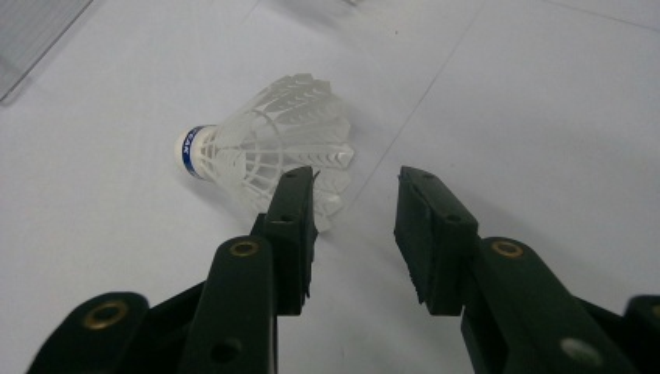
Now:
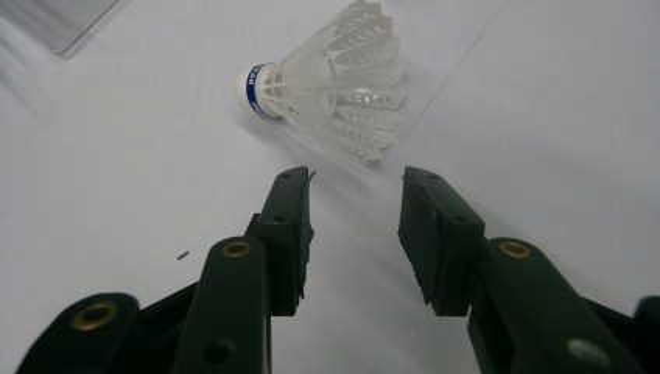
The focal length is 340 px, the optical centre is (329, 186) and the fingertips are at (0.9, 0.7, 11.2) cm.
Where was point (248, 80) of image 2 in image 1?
[183, 147]
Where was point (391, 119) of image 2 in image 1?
[341, 179]
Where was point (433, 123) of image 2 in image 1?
[384, 183]
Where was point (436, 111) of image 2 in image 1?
[387, 169]
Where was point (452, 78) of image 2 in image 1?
[404, 131]
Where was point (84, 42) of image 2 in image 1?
[24, 87]
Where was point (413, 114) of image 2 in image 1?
[363, 173]
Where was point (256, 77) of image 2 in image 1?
[190, 144]
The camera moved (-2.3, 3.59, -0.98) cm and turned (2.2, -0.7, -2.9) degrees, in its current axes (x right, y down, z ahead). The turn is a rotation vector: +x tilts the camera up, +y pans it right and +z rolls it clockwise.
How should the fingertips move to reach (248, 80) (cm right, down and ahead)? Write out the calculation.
Match in image 1: (183, 147)
Lens distortion: small
With the camera's turn undone = (183, 147) rotated by (-2.2, 0.7, 2.9) degrees = (190, 153)
Parallax in y = 153 - 80 = 73 px
Pixels from centre = 153 - 186 = -33 px
Depth = (focal length · move down - pixels from centre · move ahead) / parallax = (340 · 3.59 - (-33) · (-0.98)) / 73 = (1220.6 - 32.34) / 73 = 1188.26 / 73 = 16.3 cm
Right of the camera = (x - centre x) · depth / focal length = (248 - 329) · 16.3 / 340 = -3.9 cm
Down from the camera = (y - centre y) · depth / focal length = (80 - 186) · 16.3 / 340 = -5.1 cm
Offset = (right, down, depth) - fingertips = (-3.9, -5.1, 16.3) - (0.9, 0.7, 11.2) = (-4.8, -5.8, 5.1) cm
If I closed now, would that point be between the fingertips? no
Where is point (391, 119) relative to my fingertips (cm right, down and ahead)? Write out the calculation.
Match in image 1: (341, 179)
Lens distortion: small
With the camera's turn undone = (341, 179) rotated by (-2.2, 0.7, 2.9) degrees = (345, 193)
Parallax in y = 193 - 119 = 74 px
Pixels from centre = 193 - 186 = 7 px
Depth = (focal length · move down - pixels from centre · move ahead) / parallax = (340 · 3.59 - 7 · (-0.98)) / 74 = (1220.6 - (-6.86)) / 74 = 1227.46 / 74 = 16.6 cm
Right of the camera = (x - centre x) · depth / focal length = (391 - 329) · 16.6 / 340 = 3.0 cm
Down from the camera = (y - centre y) · depth / focal length = (119 - 186) · 16.6 / 340 = -3.3 cm
Offset = (right, down, depth) - fingertips = (3.0, -3.3, 16.6) - (0.9, 0.7, 11.2) = (2.1, -4.0, 5.4) cm
If I closed now, would that point be between the fingertips? no
